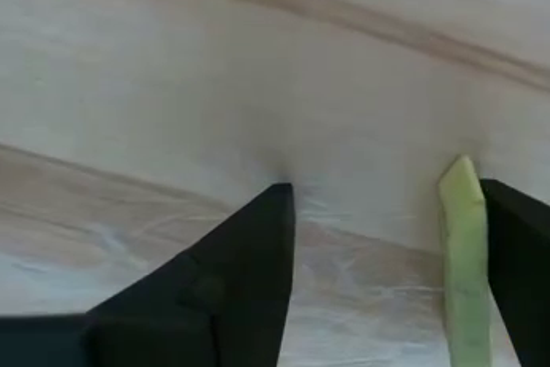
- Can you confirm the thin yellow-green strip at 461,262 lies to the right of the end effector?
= Yes
